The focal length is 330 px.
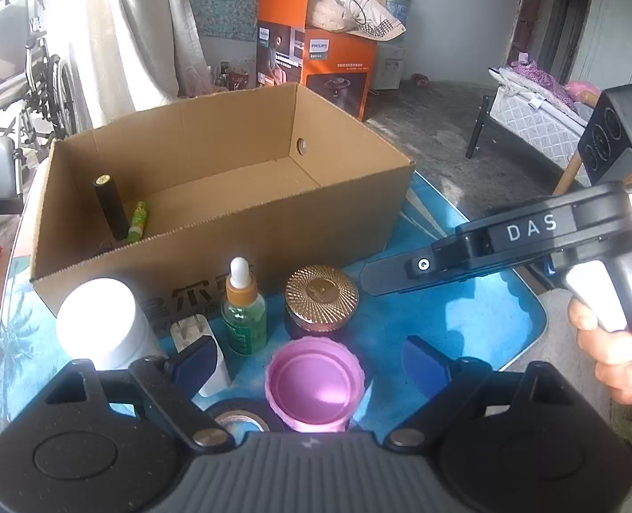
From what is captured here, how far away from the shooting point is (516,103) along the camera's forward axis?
1229 mm

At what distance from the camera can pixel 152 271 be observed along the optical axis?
0.203 metres

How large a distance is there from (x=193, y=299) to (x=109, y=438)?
0.203 meters

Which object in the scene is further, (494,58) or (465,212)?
(494,58)

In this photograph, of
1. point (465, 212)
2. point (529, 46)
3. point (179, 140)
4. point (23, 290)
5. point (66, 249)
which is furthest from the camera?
point (529, 46)

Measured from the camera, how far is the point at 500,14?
230.2cm

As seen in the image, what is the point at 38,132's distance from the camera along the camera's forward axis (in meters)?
0.939

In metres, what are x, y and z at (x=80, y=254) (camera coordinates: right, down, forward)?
(-0.239, -0.003, 0.277)

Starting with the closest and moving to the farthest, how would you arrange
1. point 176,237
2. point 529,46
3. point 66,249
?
point 176,237 < point 66,249 < point 529,46

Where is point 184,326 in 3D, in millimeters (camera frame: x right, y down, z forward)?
(-92, 49, 218)

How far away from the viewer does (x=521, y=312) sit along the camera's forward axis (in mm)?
322

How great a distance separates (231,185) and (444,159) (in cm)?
141.8

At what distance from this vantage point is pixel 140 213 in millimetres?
336

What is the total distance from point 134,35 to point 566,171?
1.424m

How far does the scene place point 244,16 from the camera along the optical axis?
1568 millimetres

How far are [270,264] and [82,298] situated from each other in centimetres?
14.9

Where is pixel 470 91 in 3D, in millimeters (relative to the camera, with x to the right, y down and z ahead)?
(1480, -1584, 2665)

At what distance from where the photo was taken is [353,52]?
133.7cm

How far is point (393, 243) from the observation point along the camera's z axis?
372 mm

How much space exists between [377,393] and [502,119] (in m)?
1.592

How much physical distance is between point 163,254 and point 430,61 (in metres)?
3.009

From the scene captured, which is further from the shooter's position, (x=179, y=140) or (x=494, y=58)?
(x=494, y=58)

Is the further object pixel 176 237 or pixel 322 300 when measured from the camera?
pixel 322 300
